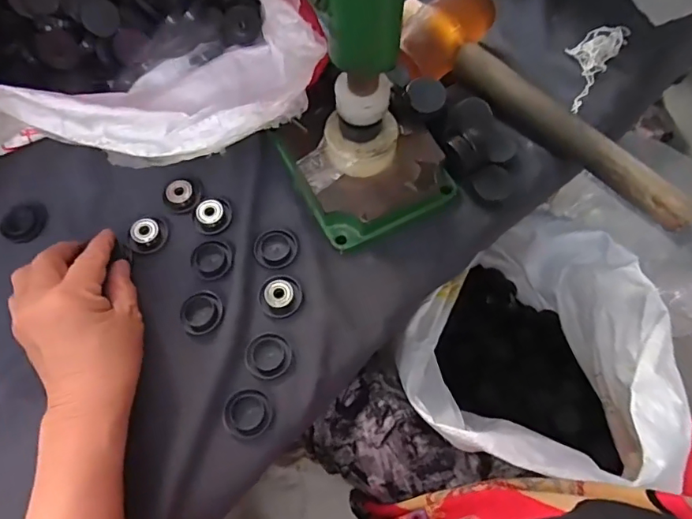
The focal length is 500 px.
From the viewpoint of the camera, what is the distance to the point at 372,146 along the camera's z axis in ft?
1.25

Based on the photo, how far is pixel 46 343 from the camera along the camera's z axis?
320 millimetres

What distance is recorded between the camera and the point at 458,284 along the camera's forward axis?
24.69 inches

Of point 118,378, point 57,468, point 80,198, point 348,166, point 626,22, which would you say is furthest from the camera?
point 626,22

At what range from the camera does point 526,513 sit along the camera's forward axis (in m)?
0.33

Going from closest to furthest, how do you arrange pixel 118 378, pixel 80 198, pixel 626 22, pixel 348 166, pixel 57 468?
1. pixel 57 468
2. pixel 118 378
3. pixel 348 166
4. pixel 80 198
5. pixel 626 22

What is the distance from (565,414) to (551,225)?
23.1 centimetres

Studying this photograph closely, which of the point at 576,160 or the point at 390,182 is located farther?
the point at 576,160

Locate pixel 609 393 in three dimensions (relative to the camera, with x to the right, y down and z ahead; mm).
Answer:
(287, 146, 547)

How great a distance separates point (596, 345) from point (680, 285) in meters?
0.34

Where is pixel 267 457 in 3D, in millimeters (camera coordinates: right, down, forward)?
(-56, 140, 357)

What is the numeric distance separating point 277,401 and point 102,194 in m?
0.23

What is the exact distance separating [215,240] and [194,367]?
0.334ft

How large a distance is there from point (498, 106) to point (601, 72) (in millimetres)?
111

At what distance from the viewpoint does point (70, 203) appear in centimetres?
42.6

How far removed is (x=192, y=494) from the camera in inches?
13.23

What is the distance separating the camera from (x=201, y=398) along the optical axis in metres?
0.36

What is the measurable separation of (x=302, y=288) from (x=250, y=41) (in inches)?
9.70

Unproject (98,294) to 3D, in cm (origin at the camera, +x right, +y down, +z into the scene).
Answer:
(-16.6, 2.3, 33.6)

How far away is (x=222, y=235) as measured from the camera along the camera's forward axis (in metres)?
0.41

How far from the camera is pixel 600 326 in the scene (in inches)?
20.85

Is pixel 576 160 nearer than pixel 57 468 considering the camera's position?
No

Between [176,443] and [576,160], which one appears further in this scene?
[576,160]
